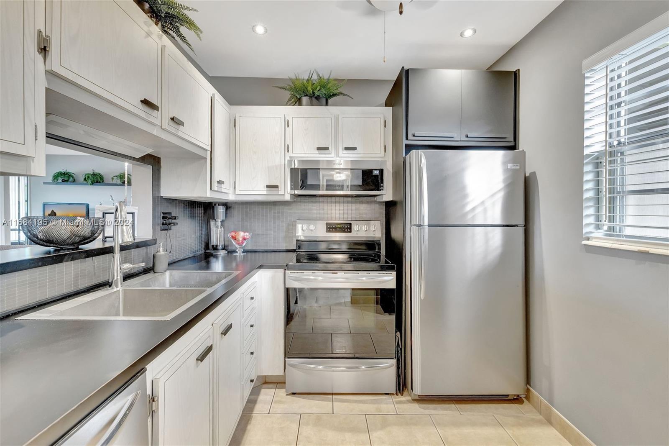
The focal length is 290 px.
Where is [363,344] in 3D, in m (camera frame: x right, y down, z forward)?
(0.21, 0.88, 2.10)

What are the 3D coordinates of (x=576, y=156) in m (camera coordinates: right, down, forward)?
(1.34, -0.37, 1.62)

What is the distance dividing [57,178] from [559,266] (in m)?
2.67

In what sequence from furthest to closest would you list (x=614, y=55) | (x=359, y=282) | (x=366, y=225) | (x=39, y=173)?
(x=366, y=225) → (x=359, y=282) → (x=614, y=55) → (x=39, y=173)

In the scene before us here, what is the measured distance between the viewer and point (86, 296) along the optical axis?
1.29 meters

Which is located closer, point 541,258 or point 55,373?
point 55,373

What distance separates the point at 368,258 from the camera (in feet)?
8.38

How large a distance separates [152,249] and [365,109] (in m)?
1.91

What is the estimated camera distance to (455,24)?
1961 millimetres

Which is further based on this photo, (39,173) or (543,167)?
(543,167)

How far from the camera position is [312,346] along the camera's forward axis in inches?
82.7

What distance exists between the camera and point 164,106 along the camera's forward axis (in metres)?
1.44

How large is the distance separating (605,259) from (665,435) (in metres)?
0.74

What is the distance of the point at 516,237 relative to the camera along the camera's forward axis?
77.0 inches

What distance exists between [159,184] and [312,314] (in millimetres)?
1399

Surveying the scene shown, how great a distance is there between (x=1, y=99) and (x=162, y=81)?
78 cm

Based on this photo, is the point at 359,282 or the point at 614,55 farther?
the point at 359,282

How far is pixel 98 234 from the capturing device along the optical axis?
143cm

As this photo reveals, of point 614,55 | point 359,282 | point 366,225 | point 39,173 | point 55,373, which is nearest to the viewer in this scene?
point 55,373

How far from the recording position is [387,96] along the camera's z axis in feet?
8.54

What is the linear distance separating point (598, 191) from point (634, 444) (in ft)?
3.88

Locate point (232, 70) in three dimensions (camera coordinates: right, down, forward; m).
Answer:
(-0.90, -1.35, 2.57)

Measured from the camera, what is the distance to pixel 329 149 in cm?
243
